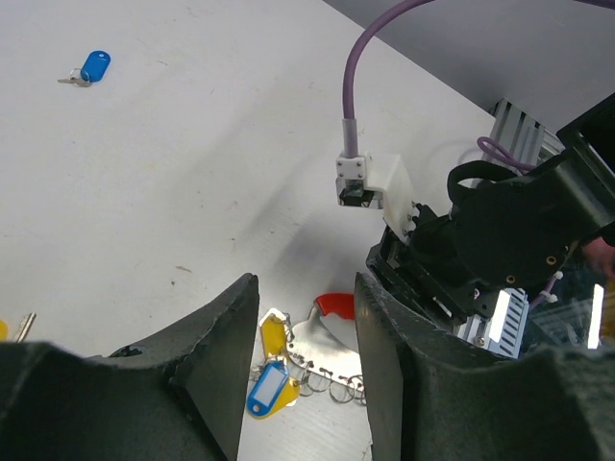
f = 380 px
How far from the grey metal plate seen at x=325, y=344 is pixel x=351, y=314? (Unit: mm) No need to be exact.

The actual distance between pixel x=351, y=314 and the grey metal plate seen at x=325, y=344 is close to 42 mm.

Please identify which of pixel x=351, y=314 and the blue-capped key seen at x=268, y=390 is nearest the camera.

Out of pixel x=351, y=314 and the blue-capped key seen at x=268, y=390, closest to the camera is the blue-capped key seen at x=268, y=390.

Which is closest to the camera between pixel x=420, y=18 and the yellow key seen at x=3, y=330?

Of the yellow key seen at x=3, y=330 and pixel x=420, y=18, the one nearer the lens is the yellow key seen at x=3, y=330.

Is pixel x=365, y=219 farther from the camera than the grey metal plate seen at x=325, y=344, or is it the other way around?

Between pixel x=365, y=219 and the grey metal plate seen at x=325, y=344, the object deeper in the scene is pixel x=365, y=219.

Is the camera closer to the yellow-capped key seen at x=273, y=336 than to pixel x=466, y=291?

no

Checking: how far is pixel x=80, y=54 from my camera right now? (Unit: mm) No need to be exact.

Pixel x=80, y=54 has a depth from the camera of 424 mm.

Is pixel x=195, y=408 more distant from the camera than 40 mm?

yes

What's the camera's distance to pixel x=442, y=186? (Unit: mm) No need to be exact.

The depth of pixel x=442, y=186 is 504 mm.

